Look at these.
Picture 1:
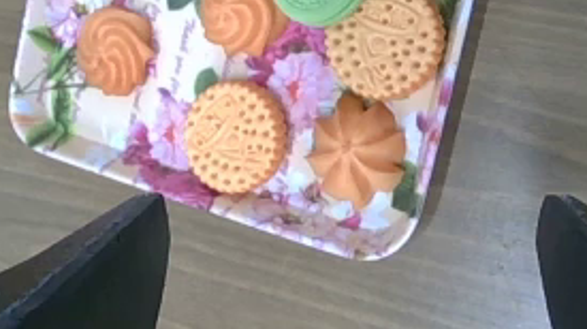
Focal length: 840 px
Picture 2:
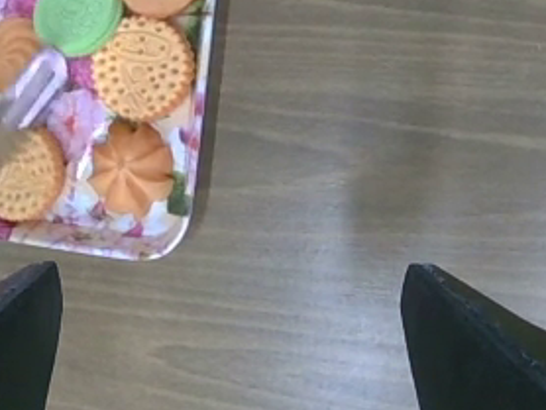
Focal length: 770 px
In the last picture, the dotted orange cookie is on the left.
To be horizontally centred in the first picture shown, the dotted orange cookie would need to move left.
